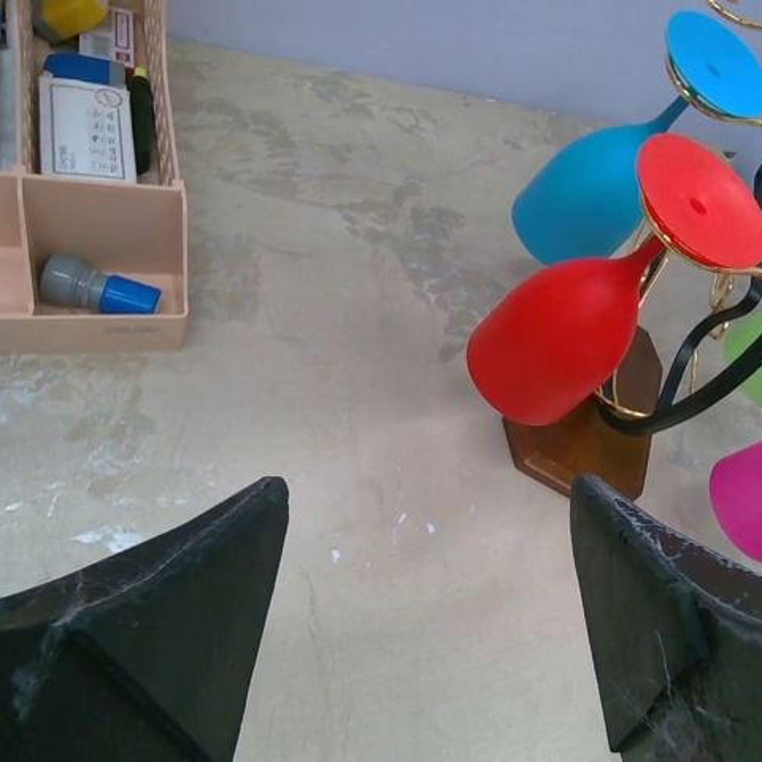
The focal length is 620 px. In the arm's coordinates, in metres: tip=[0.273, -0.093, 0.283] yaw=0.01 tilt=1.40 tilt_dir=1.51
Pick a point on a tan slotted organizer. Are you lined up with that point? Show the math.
Tan slotted organizer: pixel (15, 218)
Going straight down, the gripper lands at: (254, 652)
Error right in the picture ≈ -0.181 m
Error up in the picture ≈ 0.213 m
Picture right, in the arm's axes = (cos(yaw), sin(yaw)) = (cos(0.01), sin(0.01)) = (1.000, 0.010)
Picture up, in the arm's axes = (-sin(yaw), cos(yaw)) = (-0.010, 1.000)
Move = error right × picture right + error up × picture up = -0.181 × (1.000, 0.010) + 0.213 × (-0.010, 1.000) = (-0.183, 0.211) m
New position = tip + move = (0.273, -0.093) + (-0.183, 0.211) = (0.090, 0.118) m
Distance to move = √((-0.183)² + 0.211²) = 0.279 m
Lined up (within 0.02 m)? 0.279 ≥ 0.02, so no
